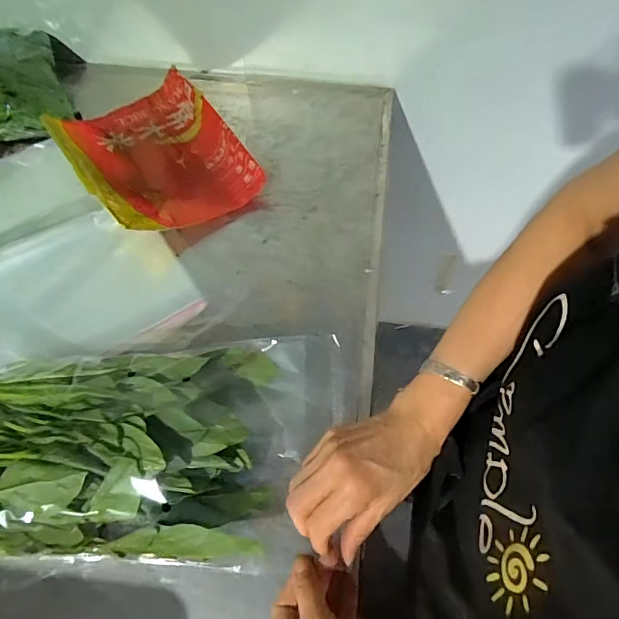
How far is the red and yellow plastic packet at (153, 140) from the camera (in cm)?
64.7
